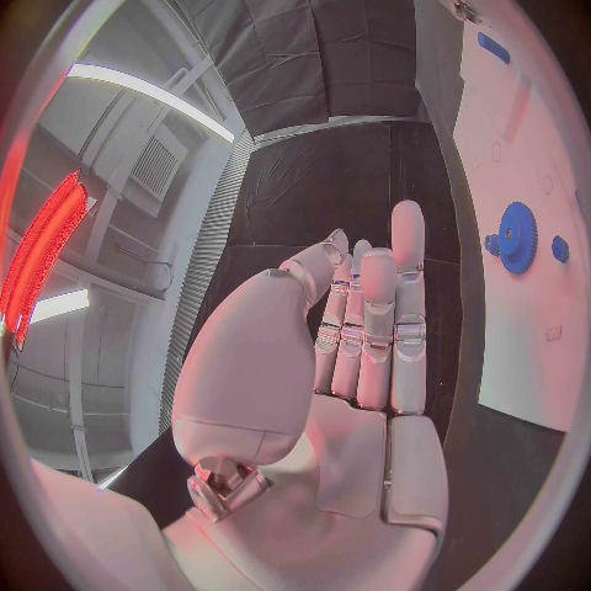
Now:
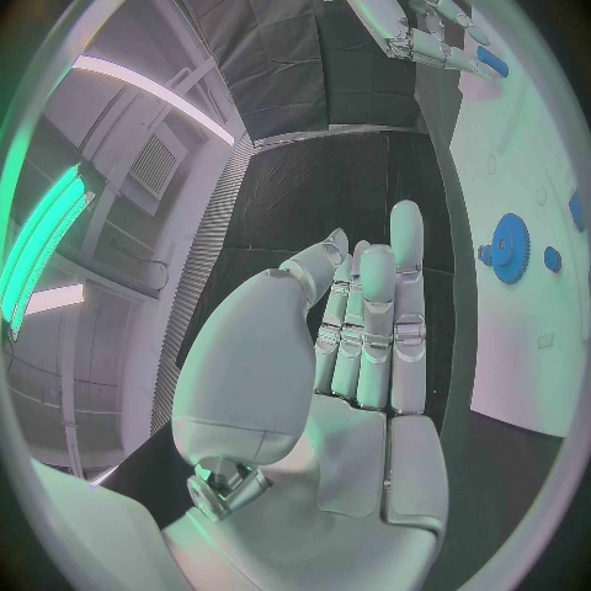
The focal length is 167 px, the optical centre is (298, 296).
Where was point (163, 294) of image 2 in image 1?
[168, 295]
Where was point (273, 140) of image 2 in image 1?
[274, 136]
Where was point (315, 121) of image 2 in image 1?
[315, 114]
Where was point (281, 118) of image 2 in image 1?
[280, 113]
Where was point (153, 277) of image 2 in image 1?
[157, 278]
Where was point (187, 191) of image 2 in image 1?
[189, 191]
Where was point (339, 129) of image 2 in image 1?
[339, 121]
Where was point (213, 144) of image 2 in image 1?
[213, 143]
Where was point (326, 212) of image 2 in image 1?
[329, 205]
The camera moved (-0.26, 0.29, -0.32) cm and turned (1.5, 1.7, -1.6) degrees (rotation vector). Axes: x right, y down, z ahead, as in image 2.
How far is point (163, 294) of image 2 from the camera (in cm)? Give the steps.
Match in image 1: (168, 295)
Lens distortion: too large to triangulate
Depth ≈ 123.6 cm
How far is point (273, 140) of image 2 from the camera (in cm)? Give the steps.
Match in image 1: (274, 136)
Lens distortion: too large to triangulate
Depth ≈ 122.8 cm
